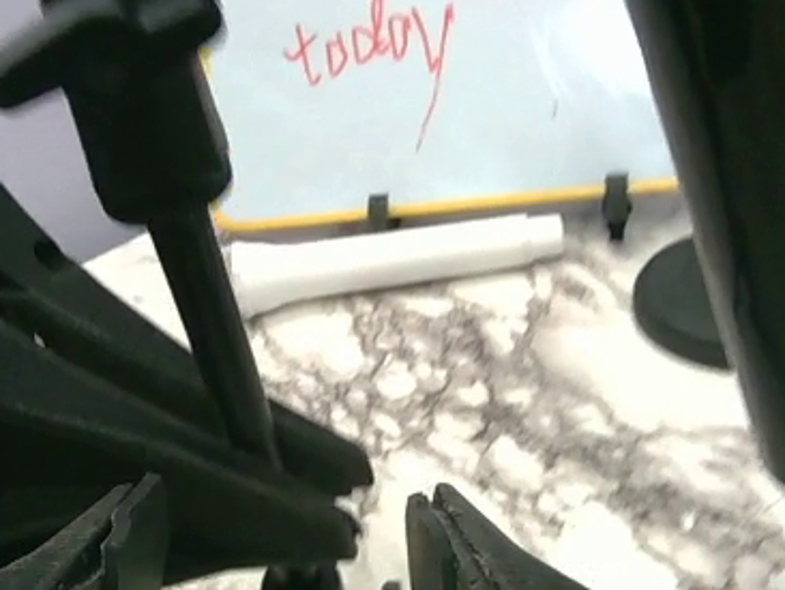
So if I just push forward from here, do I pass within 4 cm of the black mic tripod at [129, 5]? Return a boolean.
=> false
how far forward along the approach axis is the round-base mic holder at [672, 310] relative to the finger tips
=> 245 mm ahead.
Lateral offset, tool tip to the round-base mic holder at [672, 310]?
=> Roughly 195 mm to the right for the round-base mic holder at [672, 310].
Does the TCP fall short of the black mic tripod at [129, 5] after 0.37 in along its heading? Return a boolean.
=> true
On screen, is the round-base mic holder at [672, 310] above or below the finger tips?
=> The round-base mic holder at [672, 310] appears above the finger tips in the shot.
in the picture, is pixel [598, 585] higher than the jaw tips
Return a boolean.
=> False.
